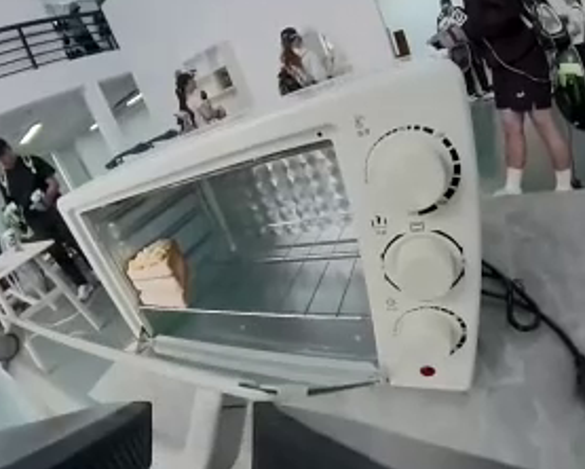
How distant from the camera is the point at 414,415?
268 mm

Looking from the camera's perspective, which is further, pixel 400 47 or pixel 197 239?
pixel 400 47

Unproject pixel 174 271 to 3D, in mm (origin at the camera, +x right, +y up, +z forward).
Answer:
(-139, -44, 358)

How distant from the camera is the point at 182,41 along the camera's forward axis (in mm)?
3945

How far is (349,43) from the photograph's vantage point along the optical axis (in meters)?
3.384

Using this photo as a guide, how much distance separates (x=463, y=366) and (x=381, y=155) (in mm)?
178

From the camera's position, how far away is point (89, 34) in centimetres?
415.5

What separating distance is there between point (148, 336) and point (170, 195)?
0.222 meters

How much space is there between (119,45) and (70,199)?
571.3 centimetres

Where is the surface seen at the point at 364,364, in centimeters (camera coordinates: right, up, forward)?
(7.2, -12.1, 29.7)

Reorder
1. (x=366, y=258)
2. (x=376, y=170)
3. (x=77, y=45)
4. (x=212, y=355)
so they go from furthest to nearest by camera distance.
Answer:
(x=77, y=45), (x=212, y=355), (x=366, y=258), (x=376, y=170)

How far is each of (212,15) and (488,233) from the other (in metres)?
4.436

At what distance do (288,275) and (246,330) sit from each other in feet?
0.379

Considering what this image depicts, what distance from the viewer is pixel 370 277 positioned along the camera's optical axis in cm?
23.3

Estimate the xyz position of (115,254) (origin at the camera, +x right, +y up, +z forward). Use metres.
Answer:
(-0.230, -0.026, 0.372)

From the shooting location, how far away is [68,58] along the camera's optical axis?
3.856 m

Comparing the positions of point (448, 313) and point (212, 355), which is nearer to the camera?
point (448, 313)

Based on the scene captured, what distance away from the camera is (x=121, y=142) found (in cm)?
451.9

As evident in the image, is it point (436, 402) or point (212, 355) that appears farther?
point (212, 355)

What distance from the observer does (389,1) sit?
4358 millimetres

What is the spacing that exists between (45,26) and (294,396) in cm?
594.8

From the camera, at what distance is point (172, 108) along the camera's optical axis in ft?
14.941

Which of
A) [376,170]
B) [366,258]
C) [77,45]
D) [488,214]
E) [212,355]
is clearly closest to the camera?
[376,170]
